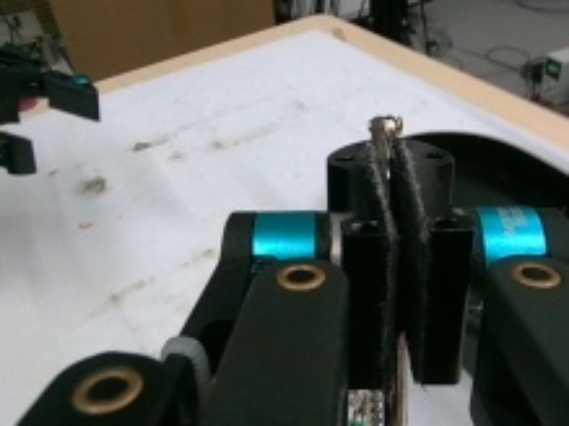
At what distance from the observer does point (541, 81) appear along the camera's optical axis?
1.772 metres

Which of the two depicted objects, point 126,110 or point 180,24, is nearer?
point 126,110

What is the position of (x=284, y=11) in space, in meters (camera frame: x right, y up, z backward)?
(0.006, 0.762, -2.157)

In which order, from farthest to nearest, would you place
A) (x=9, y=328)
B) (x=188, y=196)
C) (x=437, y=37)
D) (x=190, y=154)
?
1. (x=437, y=37)
2. (x=190, y=154)
3. (x=188, y=196)
4. (x=9, y=328)

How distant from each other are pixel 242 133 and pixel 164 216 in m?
0.131

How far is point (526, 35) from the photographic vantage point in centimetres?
223.7

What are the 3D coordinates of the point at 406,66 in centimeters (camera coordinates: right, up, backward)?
(14.4, 17.2, -65.4)

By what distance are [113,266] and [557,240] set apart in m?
0.365

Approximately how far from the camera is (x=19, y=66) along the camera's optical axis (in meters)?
0.404

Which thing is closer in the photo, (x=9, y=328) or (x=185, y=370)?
(x=185, y=370)

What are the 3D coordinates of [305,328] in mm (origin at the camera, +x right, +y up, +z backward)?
(3, -13, -65)

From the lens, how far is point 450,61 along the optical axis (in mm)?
2115

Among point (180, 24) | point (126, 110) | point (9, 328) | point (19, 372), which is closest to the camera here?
point (19, 372)

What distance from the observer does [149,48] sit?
78.66 inches

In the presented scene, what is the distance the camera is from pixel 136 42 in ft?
6.476

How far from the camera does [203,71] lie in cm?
66.8

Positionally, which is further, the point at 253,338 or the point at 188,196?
the point at 188,196

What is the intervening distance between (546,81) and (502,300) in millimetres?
1910

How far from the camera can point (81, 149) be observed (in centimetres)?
55.1

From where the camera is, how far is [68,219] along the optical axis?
18.28 inches

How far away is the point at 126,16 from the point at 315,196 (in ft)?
5.521

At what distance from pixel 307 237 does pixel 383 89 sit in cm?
51.6

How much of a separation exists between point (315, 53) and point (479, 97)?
0.208 meters
